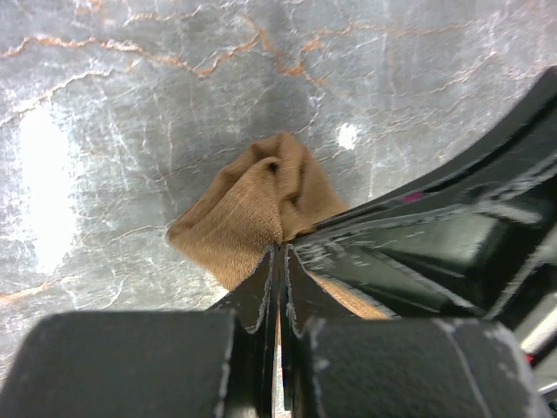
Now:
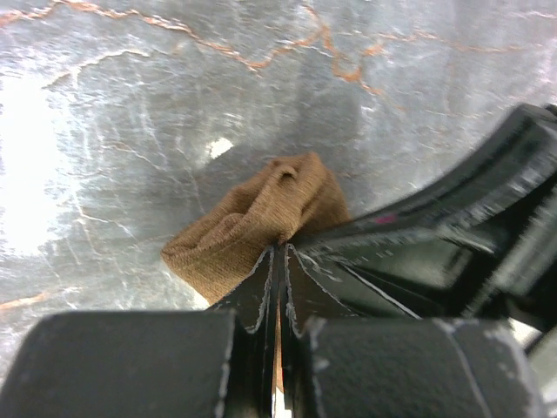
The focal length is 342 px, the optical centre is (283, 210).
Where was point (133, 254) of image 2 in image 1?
[117, 245]
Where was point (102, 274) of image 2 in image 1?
[92, 264]
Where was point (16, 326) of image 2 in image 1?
[25, 312]
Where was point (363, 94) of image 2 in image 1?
[308, 85]
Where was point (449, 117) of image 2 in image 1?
[398, 97]
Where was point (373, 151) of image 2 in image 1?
[327, 136]
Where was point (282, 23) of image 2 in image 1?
[222, 33]
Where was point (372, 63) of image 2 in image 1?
[312, 56]
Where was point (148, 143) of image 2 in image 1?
[118, 148]
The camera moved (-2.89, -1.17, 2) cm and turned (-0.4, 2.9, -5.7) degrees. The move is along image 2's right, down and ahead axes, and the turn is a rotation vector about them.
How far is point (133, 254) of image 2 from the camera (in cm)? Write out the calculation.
In image 1: (117, 245)
Lens distortion: small
Without the rotation = (117, 245) rotated by (0.4, -2.9, 5.7) degrees = (93, 226)
Parallax in x = 93 - 133 = -40 px
Pixels from centre = 93 - 283 = -190 px
Depth = (focal length * move right - pixels from centre * move ahead) / parallax = (342 * (-2.89) - (-190) * 2) / (-40) = (-988.38 - (-380)) / (-40) = -608.38 / (-40) = 15.2 cm
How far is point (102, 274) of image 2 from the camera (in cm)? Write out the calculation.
In image 1: (92, 264)
Lens distortion: small
Without the rotation = (92, 264) rotated by (0.4, -2.9, 5.7) degrees = (64, 243)
Parallax in x = 64 - 102 = -38 px
Pixels from centre = 64 - 283 = -219 px
Depth = (focal length * move right - pixels from centre * move ahead) / parallax = (342 * (-2.89) - (-219) * 2) / (-38) = (-988.38 - (-438)) / (-38) = -550.38 / (-38) = 14.5 cm
